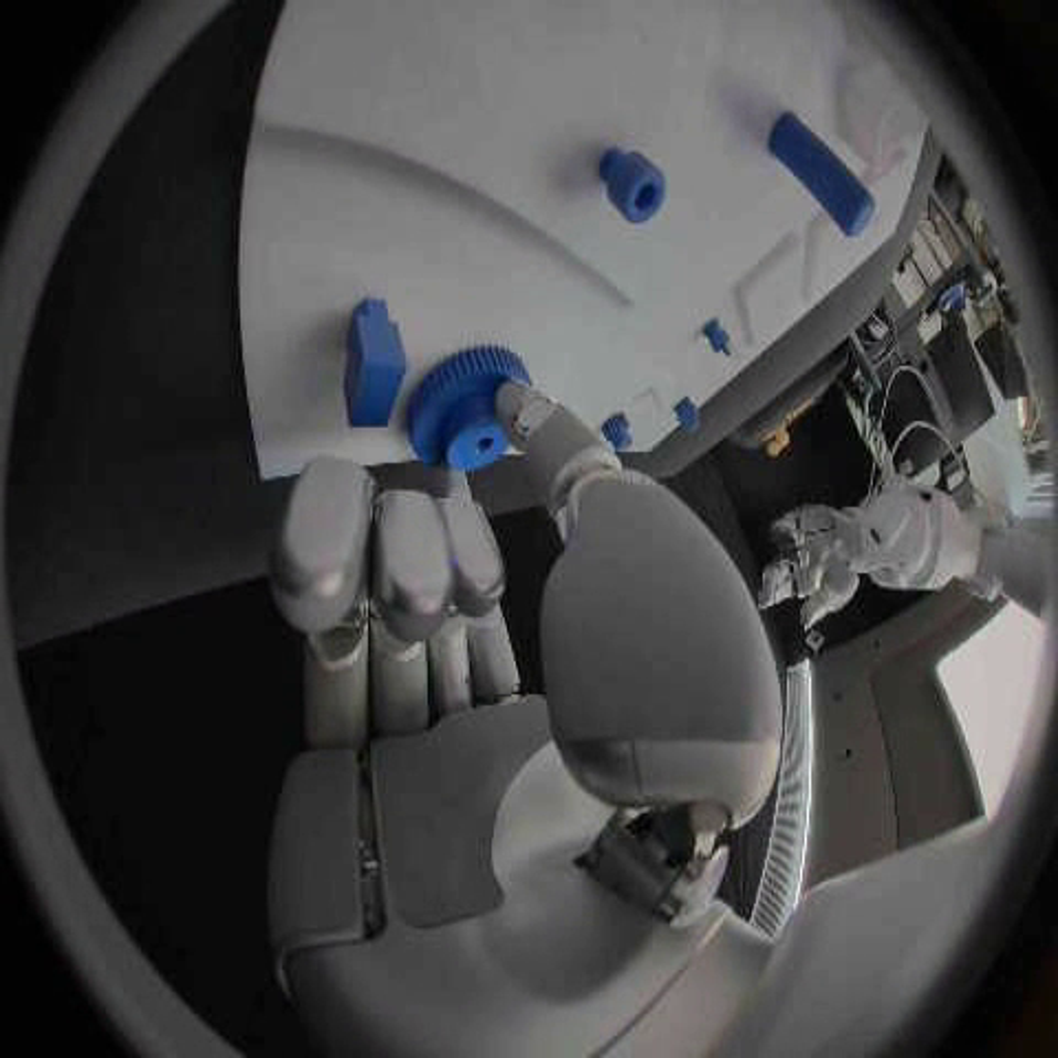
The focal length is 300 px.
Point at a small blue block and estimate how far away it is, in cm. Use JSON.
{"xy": [375, 362], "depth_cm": 6.4}
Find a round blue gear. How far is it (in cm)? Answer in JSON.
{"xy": [452, 419], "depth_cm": 12.4}
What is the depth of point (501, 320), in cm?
10.4
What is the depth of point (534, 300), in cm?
10.1
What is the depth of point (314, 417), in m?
0.097
